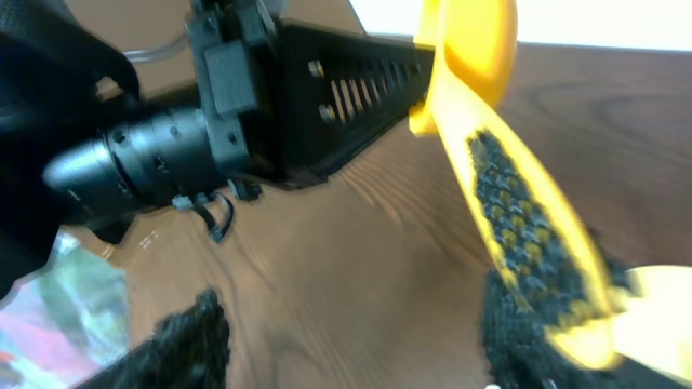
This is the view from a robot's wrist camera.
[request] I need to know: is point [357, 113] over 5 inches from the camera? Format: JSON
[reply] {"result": true}
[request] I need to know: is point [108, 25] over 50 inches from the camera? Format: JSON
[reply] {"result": false}
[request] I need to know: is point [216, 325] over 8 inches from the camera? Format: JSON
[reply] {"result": false}
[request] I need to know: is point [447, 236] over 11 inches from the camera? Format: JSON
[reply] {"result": true}
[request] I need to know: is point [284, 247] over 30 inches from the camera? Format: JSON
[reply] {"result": false}
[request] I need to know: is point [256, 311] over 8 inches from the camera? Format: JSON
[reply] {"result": true}
